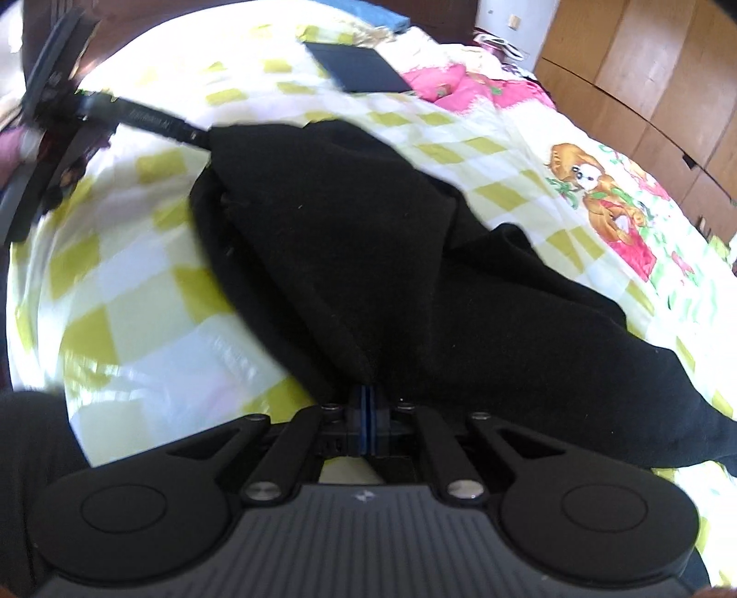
<question>What's the range from the camera to the surface at column 166, row 63?
1: 414 millimeters
2: 682 millimeters</question>
<answer>1: 414 millimeters</answer>
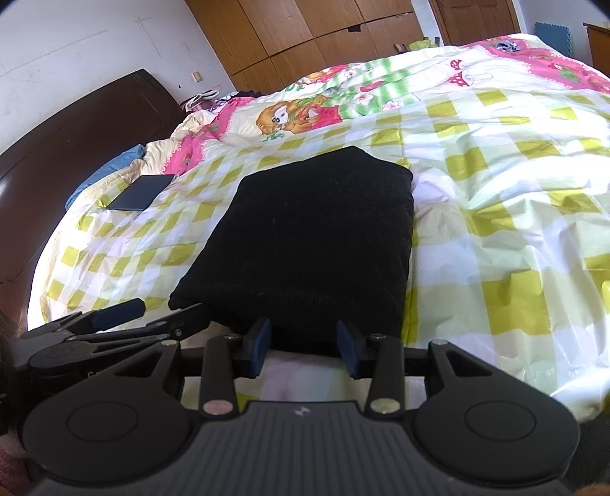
<question>What's the range from the camera to the surface at column 305, row 78?
1: 522 millimeters
2: 1959 millimeters
3: 1011 millimeters</question>
<answer>3: 1011 millimeters</answer>
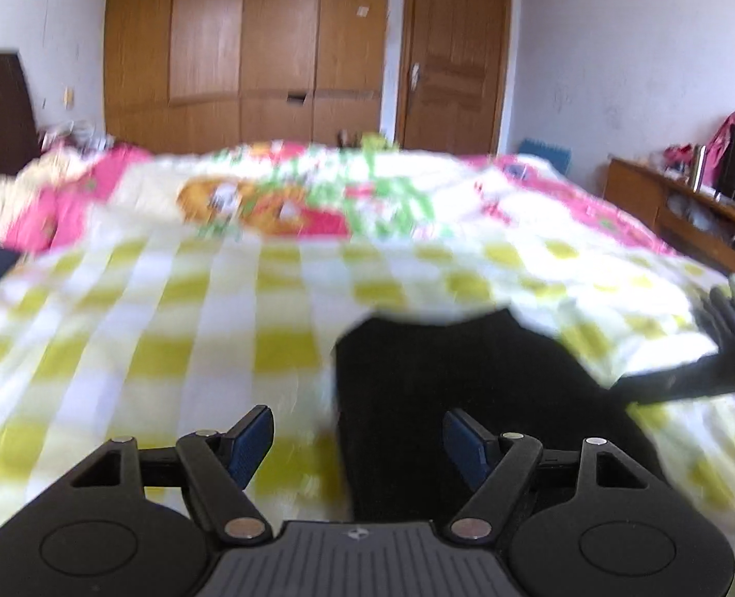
<question>What's the range from the camera to the surface at column 170, row 154?
1: 3926 millimeters
2: 7989 millimeters
3: 1929 millimeters
4: 16259 millimeters</question>
<answer>3: 1929 millimeters</answer>
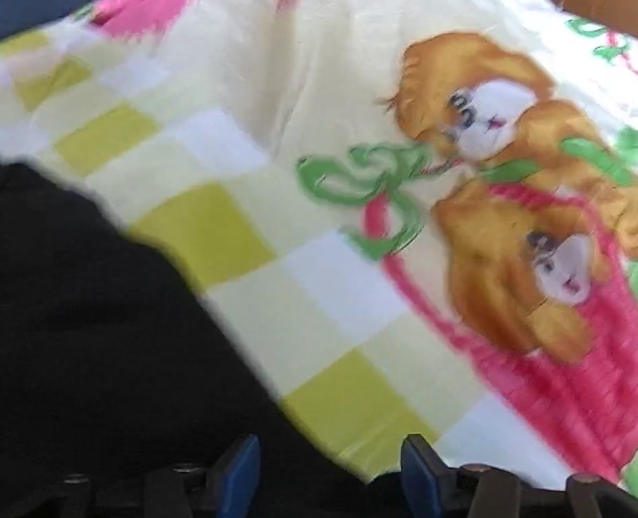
<question>What's the range from the camera to the surface at column 196, row 123?
1: 414 millimeters
2: 284 millimeters</question>
<answer>2: 284 millimeters</answer>
